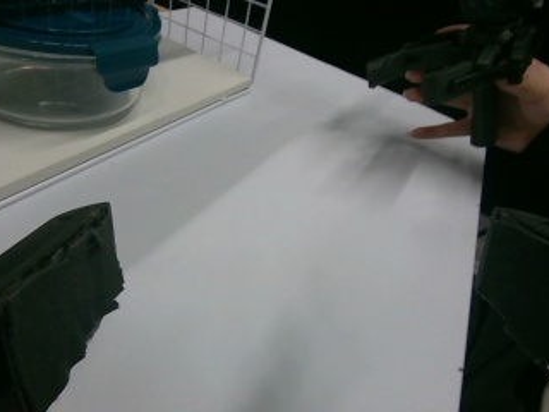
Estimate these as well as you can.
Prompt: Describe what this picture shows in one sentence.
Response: A clear container with a blue lid sits on a pale shelf beside a white wire grid, above a white tabletop, with a person's hand next to a black device at the upper right and dark gripper jaws at the edges.

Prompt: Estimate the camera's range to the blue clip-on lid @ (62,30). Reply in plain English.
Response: The depth of the blue clip-on lid @ (62,30) is 221 millimetres.

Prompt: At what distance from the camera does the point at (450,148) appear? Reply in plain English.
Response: The point at (450,148) lies at roughly 449 millimetres from the camera.

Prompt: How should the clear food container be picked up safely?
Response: Grip it firmly around the sides

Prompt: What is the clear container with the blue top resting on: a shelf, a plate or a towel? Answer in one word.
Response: Shelf

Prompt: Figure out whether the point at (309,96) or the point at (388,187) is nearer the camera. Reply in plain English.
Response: The point at (388,187) and the point at (309,96) differ in depth, and the closer of them is the point at (388,187).

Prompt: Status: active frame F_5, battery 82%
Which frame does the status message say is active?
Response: F_5

